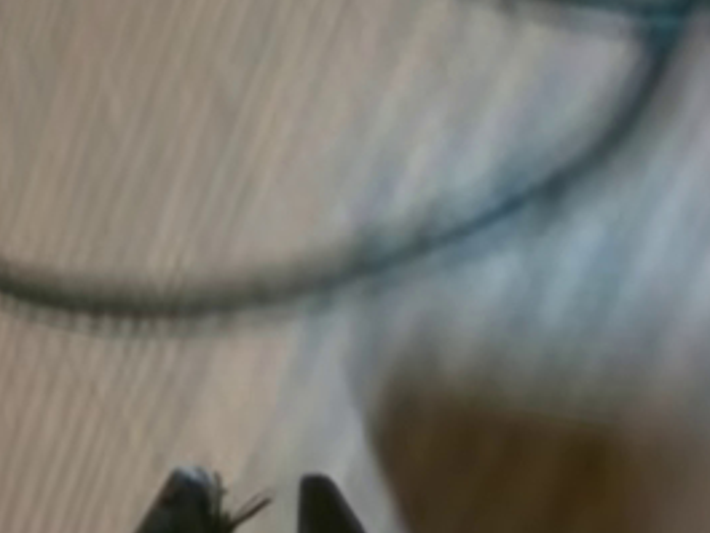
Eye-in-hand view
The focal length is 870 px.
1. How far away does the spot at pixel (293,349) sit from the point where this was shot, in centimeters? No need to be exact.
About 13 centimeters.
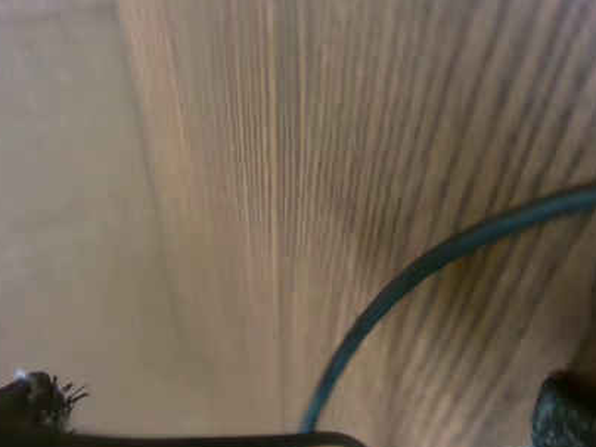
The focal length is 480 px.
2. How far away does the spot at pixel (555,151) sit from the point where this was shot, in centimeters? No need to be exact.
About 8 centimeters.
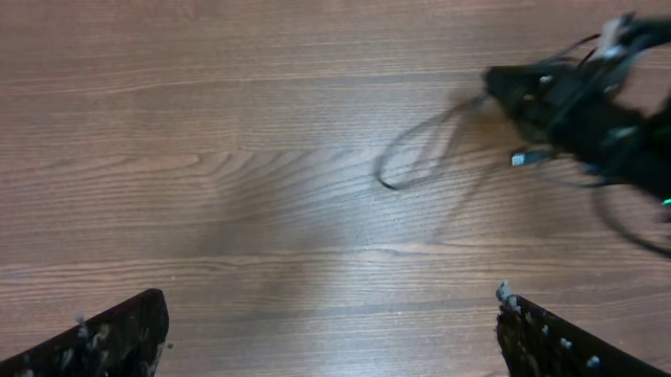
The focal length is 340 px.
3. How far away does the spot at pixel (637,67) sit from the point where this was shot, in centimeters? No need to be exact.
About 45 centimeters.
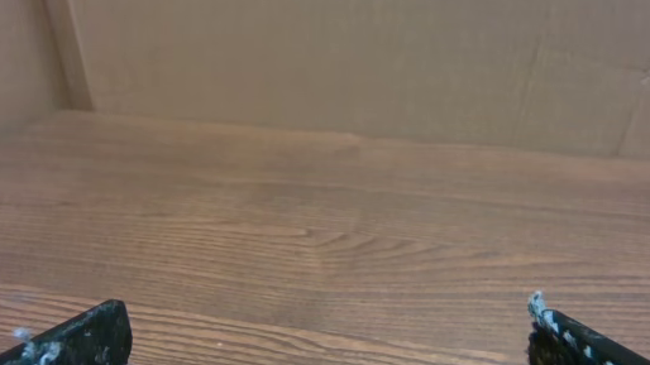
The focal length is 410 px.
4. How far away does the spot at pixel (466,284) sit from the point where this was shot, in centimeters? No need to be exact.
About 35 centimeters.
